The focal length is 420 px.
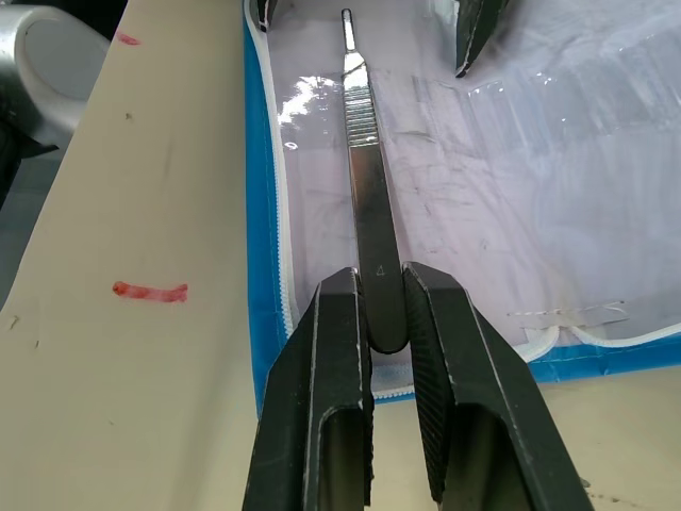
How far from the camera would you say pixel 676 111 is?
0.14m

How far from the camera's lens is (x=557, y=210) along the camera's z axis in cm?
12.3

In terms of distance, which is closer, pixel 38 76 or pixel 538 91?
pixel 538 91

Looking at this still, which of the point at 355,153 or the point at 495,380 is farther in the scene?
the point at 355,153

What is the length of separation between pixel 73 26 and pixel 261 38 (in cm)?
23.8

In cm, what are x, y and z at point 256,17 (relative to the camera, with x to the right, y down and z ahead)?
(-2.9, -8.2, 14.5)

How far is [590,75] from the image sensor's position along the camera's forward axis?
13.7cm

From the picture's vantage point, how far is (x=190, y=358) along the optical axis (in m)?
0.11

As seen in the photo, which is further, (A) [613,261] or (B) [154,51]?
(B) [154,51]

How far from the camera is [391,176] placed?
12.1 centimetres

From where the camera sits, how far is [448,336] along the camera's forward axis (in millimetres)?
67

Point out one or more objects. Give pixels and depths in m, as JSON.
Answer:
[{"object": "slim silver instrument handle", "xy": [362, 169], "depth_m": 0.114}]

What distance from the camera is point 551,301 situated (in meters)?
0.11

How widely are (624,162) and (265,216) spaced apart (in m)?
0.11

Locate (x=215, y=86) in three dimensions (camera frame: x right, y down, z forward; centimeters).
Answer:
(-4.2, -5.6, 14.0)

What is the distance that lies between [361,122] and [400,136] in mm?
13

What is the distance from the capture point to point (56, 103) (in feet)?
0.93

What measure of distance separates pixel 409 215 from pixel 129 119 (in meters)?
0.10
